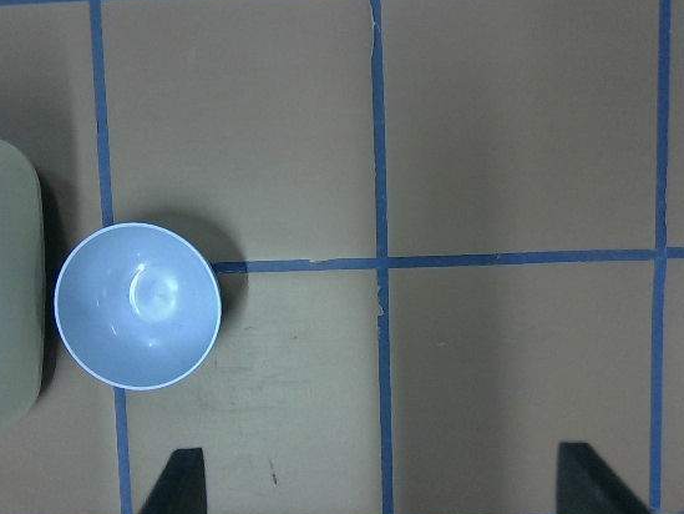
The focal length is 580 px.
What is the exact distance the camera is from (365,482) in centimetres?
56.0

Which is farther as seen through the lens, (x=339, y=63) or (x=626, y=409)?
(x=626, y=409)

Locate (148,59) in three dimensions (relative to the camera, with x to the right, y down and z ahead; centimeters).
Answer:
(-16.6, -17.0, 49.8)

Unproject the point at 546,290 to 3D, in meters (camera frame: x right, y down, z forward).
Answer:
(0.184, 0.030, 0.526)

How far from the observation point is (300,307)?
1.749 feet

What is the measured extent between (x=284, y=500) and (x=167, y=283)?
23.7 cm

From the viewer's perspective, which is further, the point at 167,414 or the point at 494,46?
the point at 167,414

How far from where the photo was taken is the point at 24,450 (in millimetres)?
569

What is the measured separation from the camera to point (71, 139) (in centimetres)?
51.2

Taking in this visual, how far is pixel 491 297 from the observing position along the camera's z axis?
527mm

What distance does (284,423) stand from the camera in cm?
55.3

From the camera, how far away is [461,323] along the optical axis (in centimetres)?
53.2

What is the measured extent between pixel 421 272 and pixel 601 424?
0.22 m

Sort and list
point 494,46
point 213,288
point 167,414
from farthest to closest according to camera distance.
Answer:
1. point 167,414
2. point 213,288
3. point 494,46

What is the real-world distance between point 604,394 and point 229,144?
0.41m

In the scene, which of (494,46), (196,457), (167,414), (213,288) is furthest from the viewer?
(167,414)

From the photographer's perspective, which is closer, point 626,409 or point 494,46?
point 494,46

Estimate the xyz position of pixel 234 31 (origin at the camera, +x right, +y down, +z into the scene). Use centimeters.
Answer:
(-9.1, -19.1, 49.2)

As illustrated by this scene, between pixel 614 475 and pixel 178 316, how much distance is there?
458 mm

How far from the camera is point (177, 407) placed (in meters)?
0.56

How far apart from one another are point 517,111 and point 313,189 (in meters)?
0.19

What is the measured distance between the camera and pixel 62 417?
56.3 centimetres

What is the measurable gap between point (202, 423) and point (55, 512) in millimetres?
180
